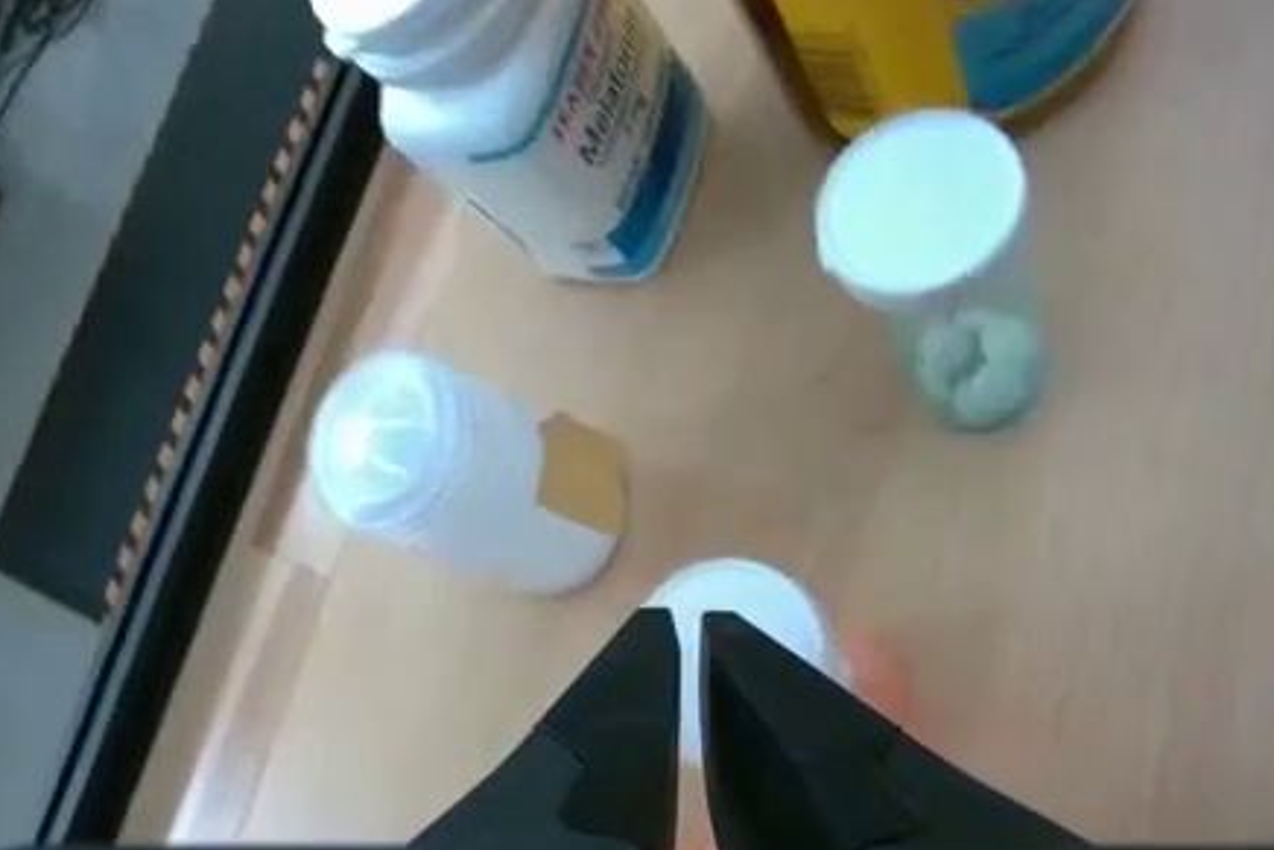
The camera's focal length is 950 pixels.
**Question:** Give me the width of the white cap at pixel (921, 203), please. Measure in cm. Number only.
**Answer:** 2.7

**Question:** Next: the white-capped bottle at pixel (539, 92) or the white cap at pixel (921, 203), which is closer to the camera?
**Answer:** white cap

